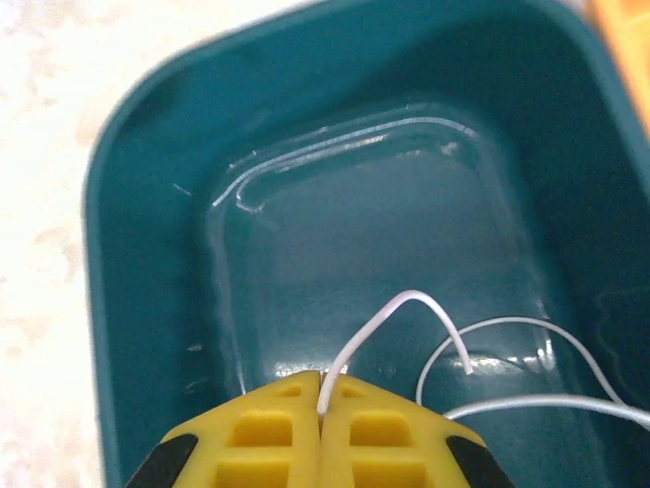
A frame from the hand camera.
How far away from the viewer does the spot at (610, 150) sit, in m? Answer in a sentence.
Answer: In this image, the depth of the spot at (610, 150) is roughly 0.107 metres.
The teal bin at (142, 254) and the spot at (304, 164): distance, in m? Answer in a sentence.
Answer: Going straight from the teal bin at (142, 254) to the spot at (304, 164) covers 0.081 metres.
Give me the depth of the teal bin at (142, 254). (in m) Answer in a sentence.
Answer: Measured from the camera, the teal bin at (142, 254) is 0.146 metres away.
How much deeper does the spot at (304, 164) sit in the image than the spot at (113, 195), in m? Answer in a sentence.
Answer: From the camera, the spot at (304, 164) is more distant than the spot at (113, 195) by 0.047 metres.
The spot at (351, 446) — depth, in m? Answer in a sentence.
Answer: In camera coordinates, the spot at (351, 446) has a depth of 0.062 metres.
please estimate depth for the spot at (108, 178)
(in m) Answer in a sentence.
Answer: The camera's distance to the spot at (108, 178) comes out to 0.136 metres.
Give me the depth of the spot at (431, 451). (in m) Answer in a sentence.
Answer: The photo places the spot at (431, 451) at a depth of 0.060 metres.
